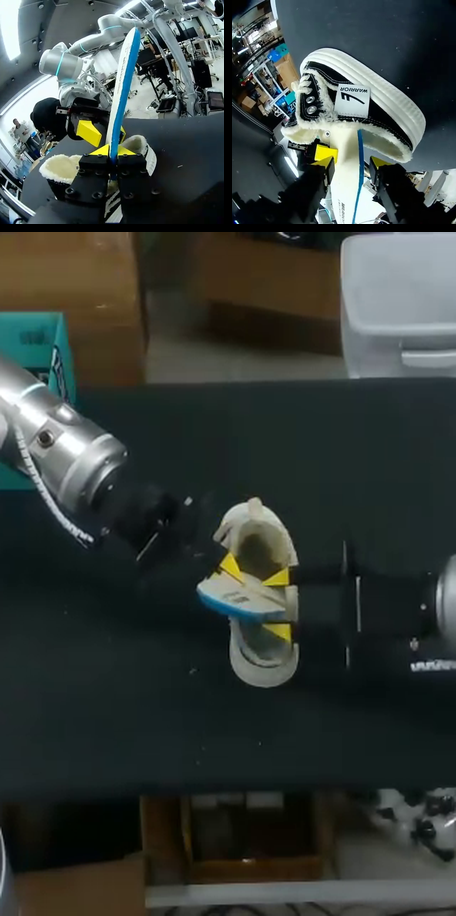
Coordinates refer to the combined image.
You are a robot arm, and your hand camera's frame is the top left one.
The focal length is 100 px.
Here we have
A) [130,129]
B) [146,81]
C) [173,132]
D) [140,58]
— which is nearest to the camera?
[173,132]

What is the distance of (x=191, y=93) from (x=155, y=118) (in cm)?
79.7

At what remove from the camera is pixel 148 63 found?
138.1 centimetres

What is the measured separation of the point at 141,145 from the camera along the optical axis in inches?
6.26

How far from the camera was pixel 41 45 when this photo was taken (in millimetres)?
2081

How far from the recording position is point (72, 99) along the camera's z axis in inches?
9.14

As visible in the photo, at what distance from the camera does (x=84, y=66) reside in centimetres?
133.0

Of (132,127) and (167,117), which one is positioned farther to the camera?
(167,117)

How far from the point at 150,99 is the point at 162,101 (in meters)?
1.035

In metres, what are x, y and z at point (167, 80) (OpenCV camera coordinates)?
(1.073, -0.599, 1.636)

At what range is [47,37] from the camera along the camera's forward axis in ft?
6.322

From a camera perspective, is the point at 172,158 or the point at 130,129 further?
the point at 130,129

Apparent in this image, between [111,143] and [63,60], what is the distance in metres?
0.315

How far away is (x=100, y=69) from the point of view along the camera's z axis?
16.657 feet

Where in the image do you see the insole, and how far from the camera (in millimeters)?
[124,84], 76 millimeters

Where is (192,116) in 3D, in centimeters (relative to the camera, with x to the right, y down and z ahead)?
(86.5, 4.9, 80.3)

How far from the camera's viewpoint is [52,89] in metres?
3.768

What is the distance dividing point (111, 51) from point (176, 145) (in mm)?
6241
